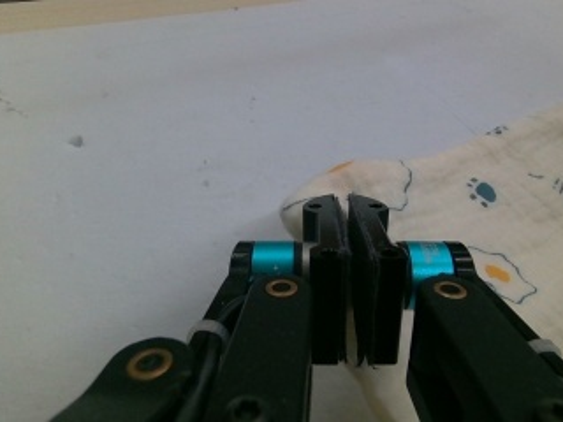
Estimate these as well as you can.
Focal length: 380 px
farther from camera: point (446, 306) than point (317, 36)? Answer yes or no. no
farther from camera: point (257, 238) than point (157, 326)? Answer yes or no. yes
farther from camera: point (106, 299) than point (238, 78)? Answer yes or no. no
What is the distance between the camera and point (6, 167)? Looks like 160 mm.
